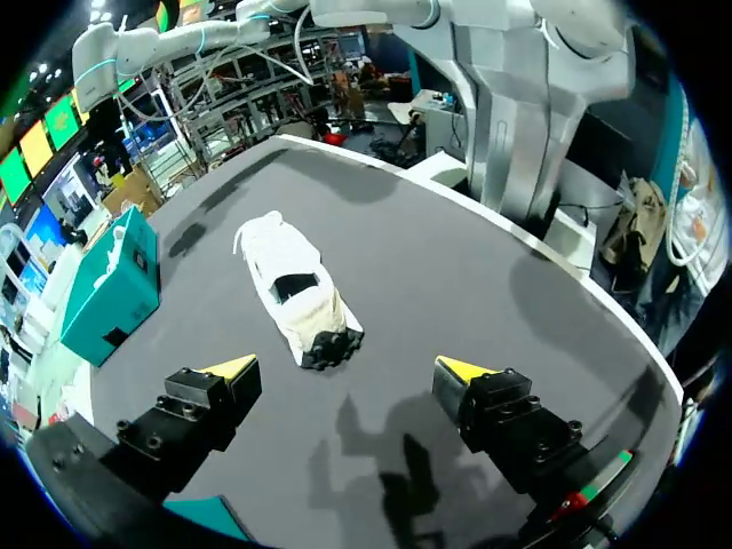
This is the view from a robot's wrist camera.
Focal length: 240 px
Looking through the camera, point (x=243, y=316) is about 35.1 cm away.
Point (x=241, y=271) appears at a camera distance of 41.2 cm.
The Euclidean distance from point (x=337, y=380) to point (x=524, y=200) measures 72.9 cm.
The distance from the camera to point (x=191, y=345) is 32.6 cm.
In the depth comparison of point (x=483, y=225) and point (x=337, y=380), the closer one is point (x=337, y=380).
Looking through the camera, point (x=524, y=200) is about 60.0 cm away.
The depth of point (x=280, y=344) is 31.2 cm.
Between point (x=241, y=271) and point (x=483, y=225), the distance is 45.1 cm.
